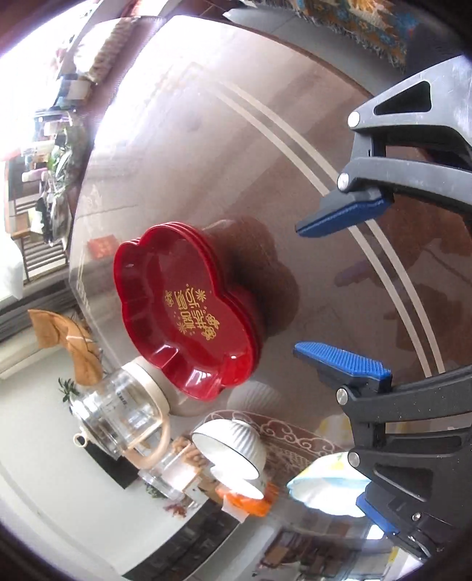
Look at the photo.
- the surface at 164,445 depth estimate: 15.1 in
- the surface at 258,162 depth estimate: 6.0 in
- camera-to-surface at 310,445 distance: 9.3 in
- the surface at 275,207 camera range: 6.3 in
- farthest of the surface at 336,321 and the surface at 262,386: The surface at 262,386
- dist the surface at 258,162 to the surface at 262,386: 8.9 in
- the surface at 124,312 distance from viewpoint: 9.5 in
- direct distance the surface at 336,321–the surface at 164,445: 17.6 in
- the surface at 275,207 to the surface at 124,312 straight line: 8.0 in
